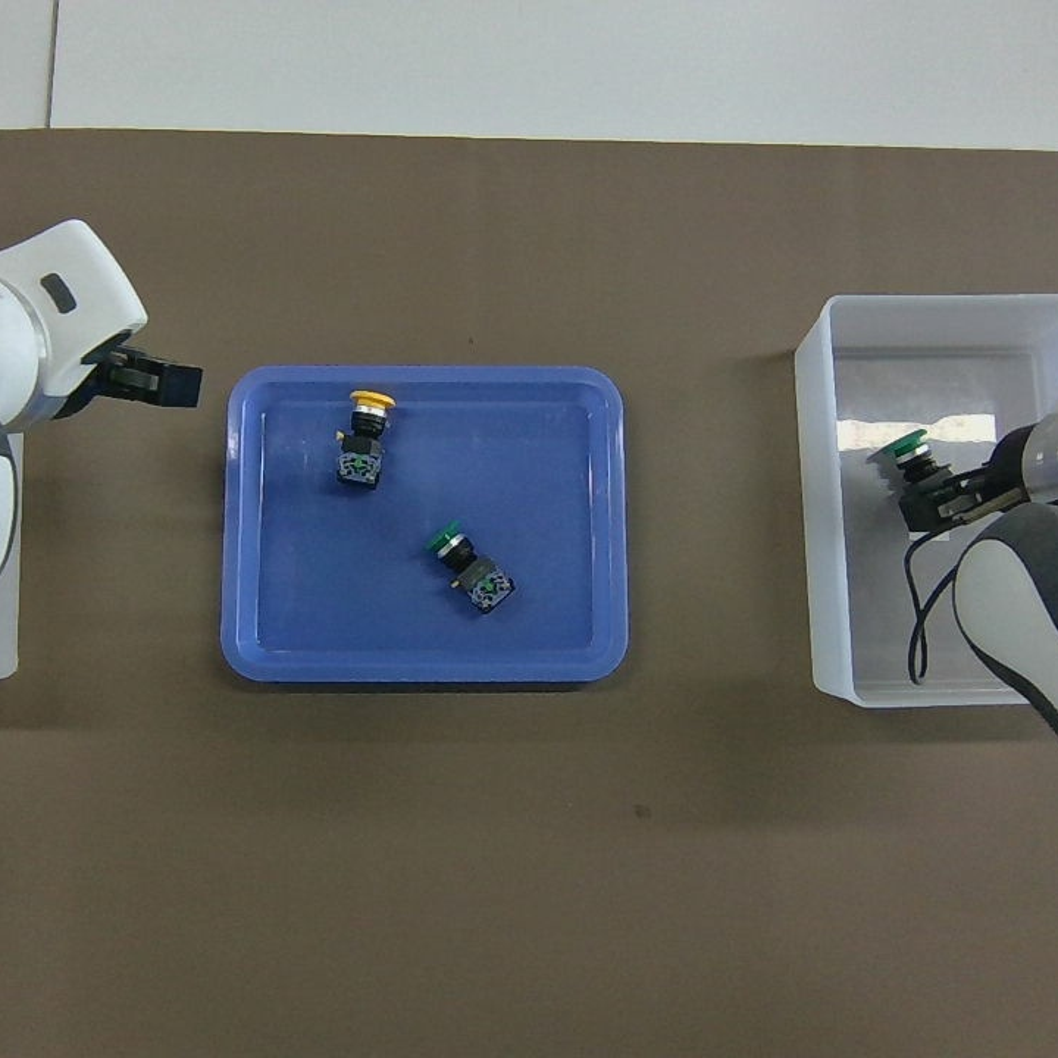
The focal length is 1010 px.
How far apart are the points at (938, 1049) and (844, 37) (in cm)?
90.3
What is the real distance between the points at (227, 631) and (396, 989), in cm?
32.6
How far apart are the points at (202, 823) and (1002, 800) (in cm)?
67.7
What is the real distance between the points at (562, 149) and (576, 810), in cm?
59.3
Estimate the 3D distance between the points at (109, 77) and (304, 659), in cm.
57.0
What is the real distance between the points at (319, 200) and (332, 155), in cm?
4.5
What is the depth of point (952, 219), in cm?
92.5
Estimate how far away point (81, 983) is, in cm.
82.3
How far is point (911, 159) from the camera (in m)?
0.930
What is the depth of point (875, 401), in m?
0.896
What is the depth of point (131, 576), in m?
0.869
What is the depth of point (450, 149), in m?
0.928
